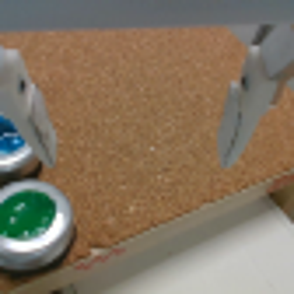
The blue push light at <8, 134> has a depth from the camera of 12 inches.
